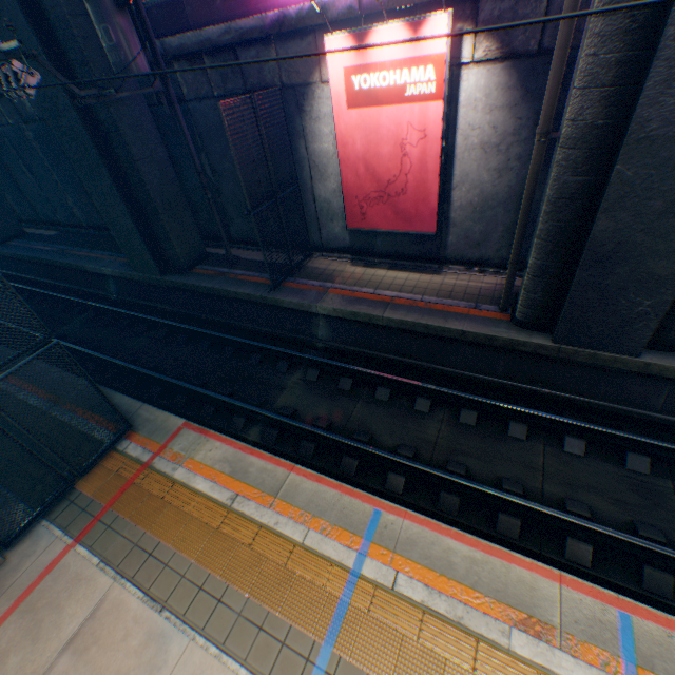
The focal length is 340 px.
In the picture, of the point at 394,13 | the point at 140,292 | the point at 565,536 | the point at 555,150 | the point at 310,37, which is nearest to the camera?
the point at 565,536

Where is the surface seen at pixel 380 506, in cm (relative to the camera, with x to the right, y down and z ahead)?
(66, 261, 520)

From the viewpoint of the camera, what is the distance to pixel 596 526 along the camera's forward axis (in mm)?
5363

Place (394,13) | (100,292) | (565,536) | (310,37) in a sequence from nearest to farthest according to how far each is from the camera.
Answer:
(565,536)
(394,13)
(310,37)
(100,292)

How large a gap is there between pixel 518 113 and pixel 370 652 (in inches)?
386

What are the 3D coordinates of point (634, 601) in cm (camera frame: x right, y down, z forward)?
(352, 313, 400)

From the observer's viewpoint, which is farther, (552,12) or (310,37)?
(310,37)

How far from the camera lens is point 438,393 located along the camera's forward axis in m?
8.01

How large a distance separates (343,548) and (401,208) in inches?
310

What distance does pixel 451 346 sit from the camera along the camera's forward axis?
8.48 meters

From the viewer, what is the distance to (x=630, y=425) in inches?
274

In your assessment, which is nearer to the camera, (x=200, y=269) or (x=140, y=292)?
(x=200, y=269)

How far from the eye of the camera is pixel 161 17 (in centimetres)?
956

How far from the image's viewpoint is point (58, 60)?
8633 mm

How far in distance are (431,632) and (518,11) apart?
10156 millimetres

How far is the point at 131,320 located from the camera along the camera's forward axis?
12.5 meters

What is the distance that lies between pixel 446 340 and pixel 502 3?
672cm

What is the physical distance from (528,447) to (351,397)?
13.0 feet

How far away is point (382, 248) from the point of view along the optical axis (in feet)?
35.4

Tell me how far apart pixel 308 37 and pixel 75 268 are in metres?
13.5

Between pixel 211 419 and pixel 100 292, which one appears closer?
pixel 211 419

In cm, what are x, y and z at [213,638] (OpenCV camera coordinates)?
(-156, 378, 424)

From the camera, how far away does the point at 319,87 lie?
863 centimetres
